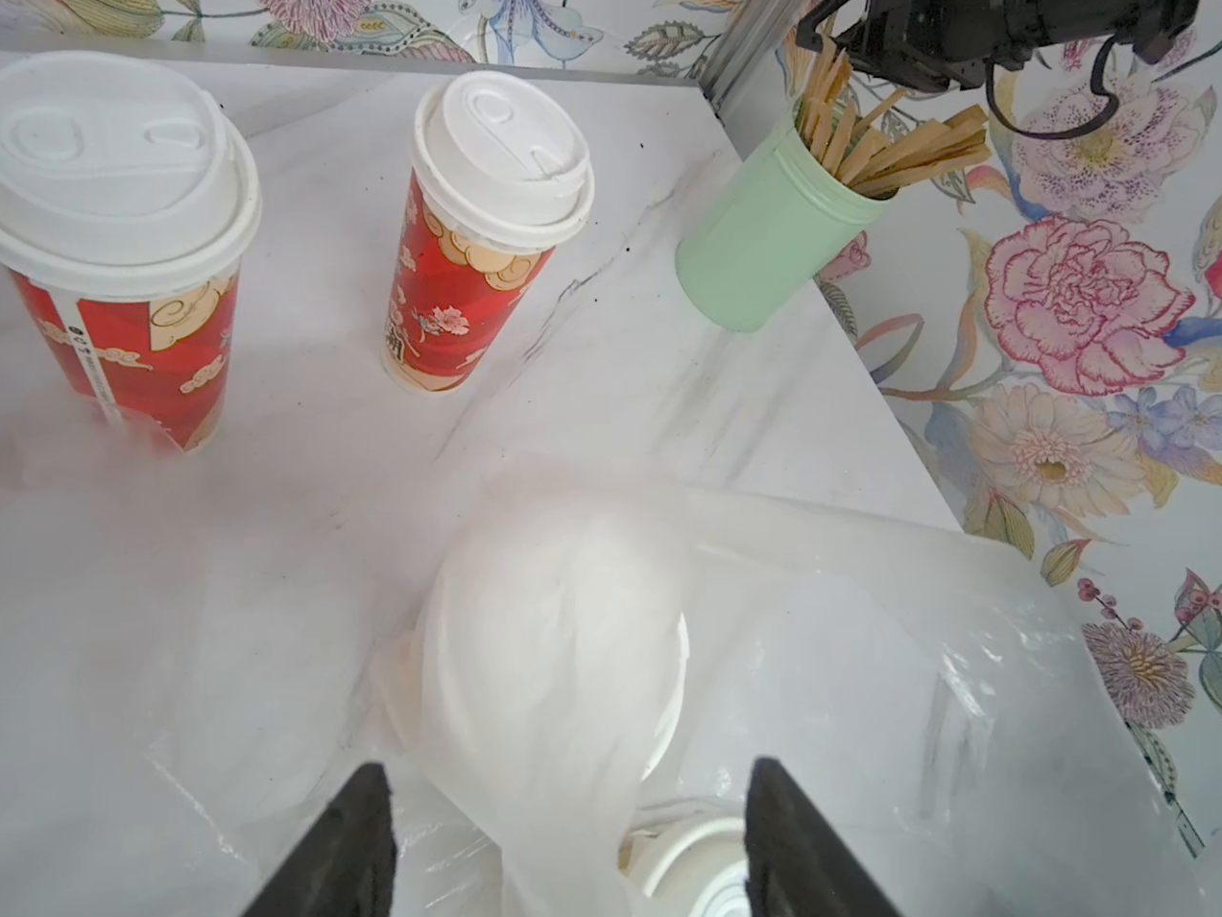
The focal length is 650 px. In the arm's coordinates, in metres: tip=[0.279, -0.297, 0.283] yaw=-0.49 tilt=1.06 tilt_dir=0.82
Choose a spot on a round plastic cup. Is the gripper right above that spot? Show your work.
Round plastic cup: pixel (501, 180)
Spot straight below the gripper: (333, 823)
Error right in the image ≈ 0.005 m
Error up in the image ≈ 0.218 m
Image right, in the arm's axes = (cos(yaw), sin(yaw)) = (cos(-0.49), sin(-0.49)) = (0.882, -0.471)
Image up, in the arm's axes = (-sin(yaw), cos(yaw)) = (0.471, 0.882)
Move = error right · image right + error up · image up = 0.005 · (0.882, -0.471) + 0.218 · (0.471, 0.882) = (0.107, 0.190) m
New position = tip + move = (0.279, -0.297) + (0.107, 0.190) = (0.386, -0.107) m
Distance to move = √(0.107² + 0.190²) = 0.218 m
Lined up (within 0.02 m)? 0.218 ≥ 0.02, so no
